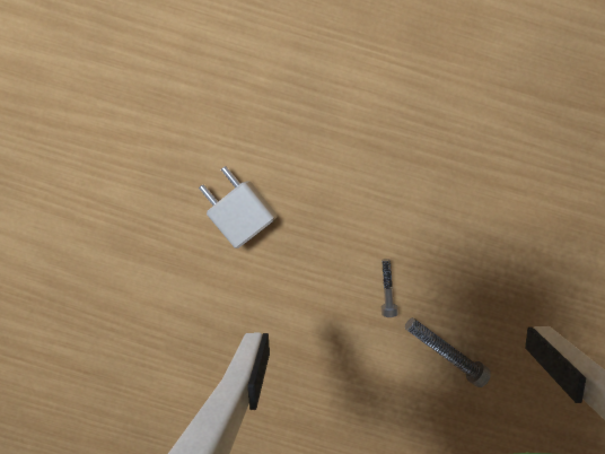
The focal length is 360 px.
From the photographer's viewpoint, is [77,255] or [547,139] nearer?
[547,139]

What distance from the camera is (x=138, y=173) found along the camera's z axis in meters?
0.244

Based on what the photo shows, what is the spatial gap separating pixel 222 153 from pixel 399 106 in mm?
117

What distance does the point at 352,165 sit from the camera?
0.229 meters

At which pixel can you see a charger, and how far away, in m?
(239, 210), 0.224 m

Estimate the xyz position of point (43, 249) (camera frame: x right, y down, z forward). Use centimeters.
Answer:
(-18.1, 1.5, 26.3)

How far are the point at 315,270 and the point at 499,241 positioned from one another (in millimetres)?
124

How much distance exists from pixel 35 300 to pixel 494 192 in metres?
0.329

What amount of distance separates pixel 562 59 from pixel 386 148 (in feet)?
0.381

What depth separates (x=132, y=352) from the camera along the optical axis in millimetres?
273

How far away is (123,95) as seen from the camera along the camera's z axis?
0.771 ft

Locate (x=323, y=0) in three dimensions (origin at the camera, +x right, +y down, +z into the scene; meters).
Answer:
(0.013, -0.136, 0.211)

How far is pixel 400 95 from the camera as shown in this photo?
0.712 ft

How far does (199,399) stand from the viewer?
0.275 m

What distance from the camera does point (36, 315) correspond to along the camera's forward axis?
0.274m

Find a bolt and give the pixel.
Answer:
(388, 304)

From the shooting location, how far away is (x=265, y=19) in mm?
216
